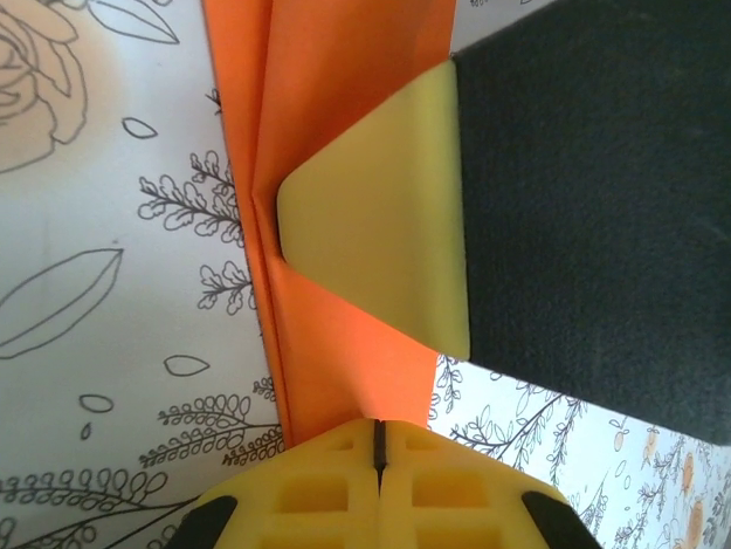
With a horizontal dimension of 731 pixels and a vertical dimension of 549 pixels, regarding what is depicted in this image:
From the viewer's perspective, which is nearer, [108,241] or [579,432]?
[108,241]

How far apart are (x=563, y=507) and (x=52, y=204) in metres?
0.08

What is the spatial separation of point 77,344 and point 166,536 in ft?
0.11

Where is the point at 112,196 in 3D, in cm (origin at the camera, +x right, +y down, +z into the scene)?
(-3.7, -1.1, 6.6)

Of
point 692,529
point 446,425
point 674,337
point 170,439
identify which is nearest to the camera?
point 674,337

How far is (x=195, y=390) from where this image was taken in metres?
0.07

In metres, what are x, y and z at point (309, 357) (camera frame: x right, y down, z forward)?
(-0.011, 0.016, 0.086)

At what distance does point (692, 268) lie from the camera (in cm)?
4.8

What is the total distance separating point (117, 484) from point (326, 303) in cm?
4.4

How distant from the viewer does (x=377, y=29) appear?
9.3 centimetres

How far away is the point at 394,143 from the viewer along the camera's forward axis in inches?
2.21

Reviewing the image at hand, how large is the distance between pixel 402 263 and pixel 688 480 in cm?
28.5

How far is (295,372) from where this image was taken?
0.277ft

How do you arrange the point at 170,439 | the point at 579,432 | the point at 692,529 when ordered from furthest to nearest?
the point at 692,529 > the point at 579,432 > the point at 170,439

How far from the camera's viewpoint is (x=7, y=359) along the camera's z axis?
0.192 feet

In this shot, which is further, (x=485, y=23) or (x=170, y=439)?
(x=485, y=23)

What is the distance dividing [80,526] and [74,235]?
4.1 centimetres

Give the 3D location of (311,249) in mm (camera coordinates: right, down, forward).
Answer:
(-9, -4, 73)

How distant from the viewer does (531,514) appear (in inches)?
2.25

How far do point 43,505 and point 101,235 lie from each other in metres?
0.04

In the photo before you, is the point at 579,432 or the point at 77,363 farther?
the point at 579,432

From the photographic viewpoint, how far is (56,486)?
6.2 cm

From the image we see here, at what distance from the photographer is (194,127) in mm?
73
